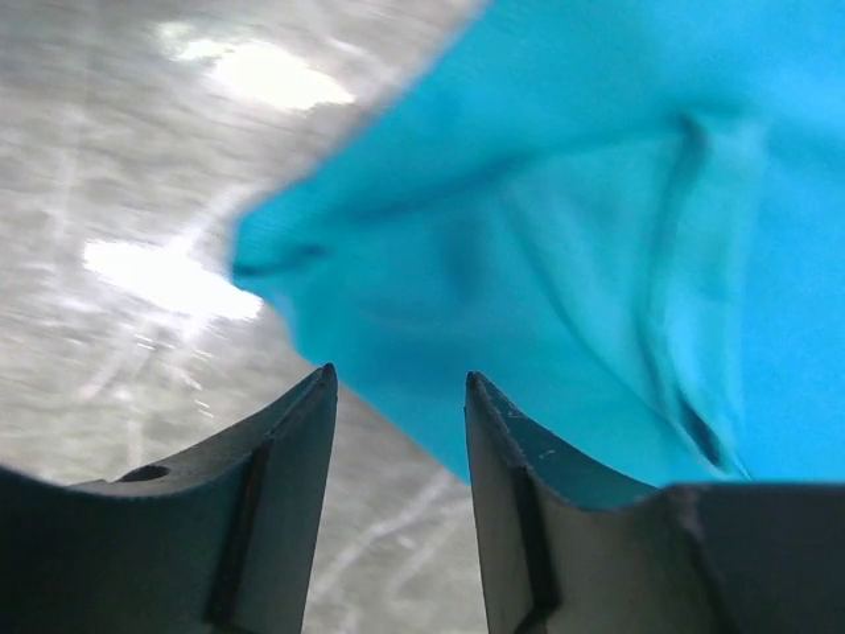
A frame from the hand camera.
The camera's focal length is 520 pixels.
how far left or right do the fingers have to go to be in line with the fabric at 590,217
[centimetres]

Right: 7.2 cm

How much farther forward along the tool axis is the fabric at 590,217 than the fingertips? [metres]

0.080 m

